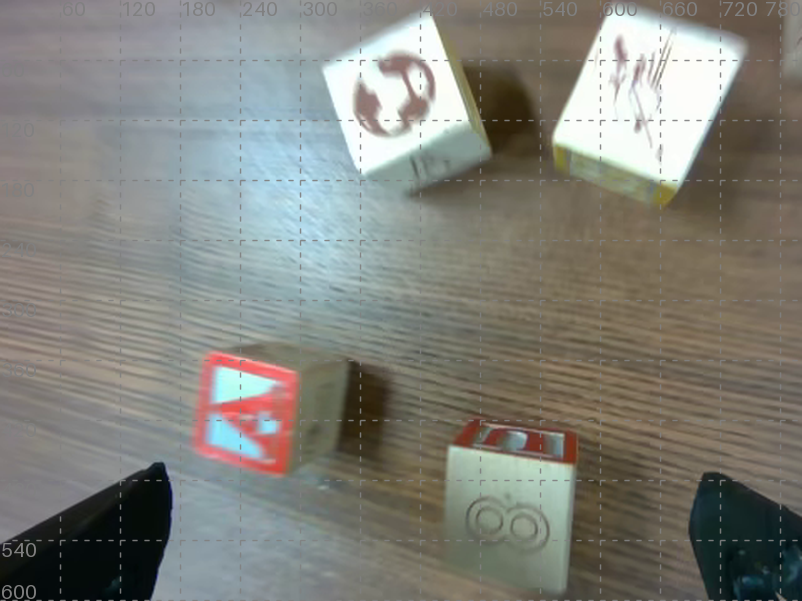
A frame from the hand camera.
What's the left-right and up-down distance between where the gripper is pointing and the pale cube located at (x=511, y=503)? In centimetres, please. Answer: 1.9 centimetres right, then 2.2 centimetres down.
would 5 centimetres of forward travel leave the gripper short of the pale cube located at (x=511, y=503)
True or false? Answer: False.
